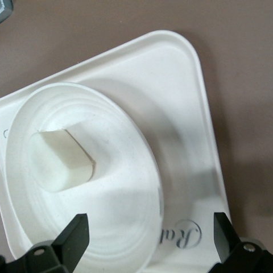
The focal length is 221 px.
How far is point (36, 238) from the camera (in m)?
0.26
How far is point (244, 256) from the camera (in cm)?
9.8
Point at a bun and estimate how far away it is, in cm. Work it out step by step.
Pixel: (62, 160)
Edges: (51, 131), (70, 188)
Size in pixels = √((70 − 51)² + (188 − 131)²) = 60 px
Real size ≈ 6.0 cm
Distance = focal length × real size / size in pixels = 221 × 6.0 / 60 = 22.1 cm
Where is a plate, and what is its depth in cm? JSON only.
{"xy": [124, 136], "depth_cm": 20.7}
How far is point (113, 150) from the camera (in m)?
0.21
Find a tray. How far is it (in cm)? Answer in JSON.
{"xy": [193, 102], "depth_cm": 17.6}
